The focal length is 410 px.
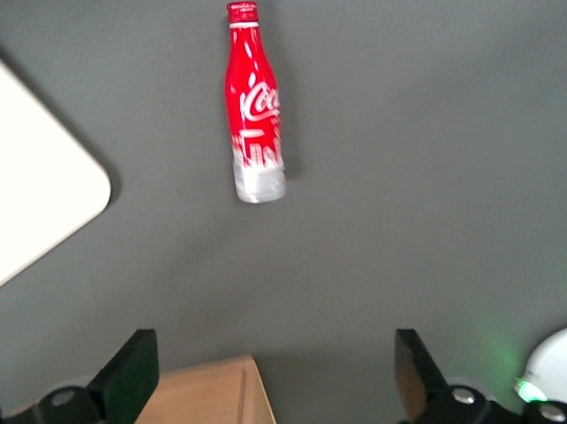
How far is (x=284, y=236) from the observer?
0.48 metres

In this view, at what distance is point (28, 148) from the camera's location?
0.42 meters

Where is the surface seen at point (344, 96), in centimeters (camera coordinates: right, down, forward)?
(6.4, -12.2, 42.1)

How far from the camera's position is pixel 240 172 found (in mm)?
400

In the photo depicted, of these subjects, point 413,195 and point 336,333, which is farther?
point 336,333

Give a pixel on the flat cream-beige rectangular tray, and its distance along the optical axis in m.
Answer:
(30, 198), 0.439 m

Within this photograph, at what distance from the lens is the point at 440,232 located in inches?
19.25

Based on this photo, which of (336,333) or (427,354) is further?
(336,333)

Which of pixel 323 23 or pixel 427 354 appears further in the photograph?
pixel 323 23

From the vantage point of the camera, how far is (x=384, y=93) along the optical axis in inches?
16.62

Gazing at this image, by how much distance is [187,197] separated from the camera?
0.45 meters

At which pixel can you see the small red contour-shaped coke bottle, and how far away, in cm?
(254, 104), 36.8 cm

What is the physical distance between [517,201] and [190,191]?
1.275 feet

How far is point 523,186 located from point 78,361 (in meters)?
0.59

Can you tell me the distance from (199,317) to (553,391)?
0.50 m

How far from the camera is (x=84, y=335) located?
1.678ft

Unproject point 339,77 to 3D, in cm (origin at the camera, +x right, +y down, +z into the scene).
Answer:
(5.8, -14.0, 41.4)

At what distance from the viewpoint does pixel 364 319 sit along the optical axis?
1.736 feet

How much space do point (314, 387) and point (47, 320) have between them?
1.164 feet
